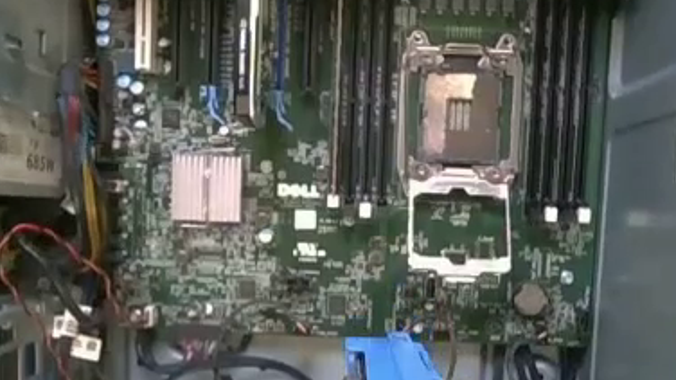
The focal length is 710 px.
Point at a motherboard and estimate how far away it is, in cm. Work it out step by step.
Location: (362, 117)
Opposite edges: (98, 81), (601, 103)
Span in pixels = sqrt((601 - 98)^2 + (103 - 81)^2) = 503 px
Physical span ≈ 31.6 cm
Depth = focal length * physical span / span in pixels = 710 * 31.6 / 503 = 44.6 cm
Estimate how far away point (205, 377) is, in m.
0.475
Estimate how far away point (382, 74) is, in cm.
44.3
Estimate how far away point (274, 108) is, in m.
0.445
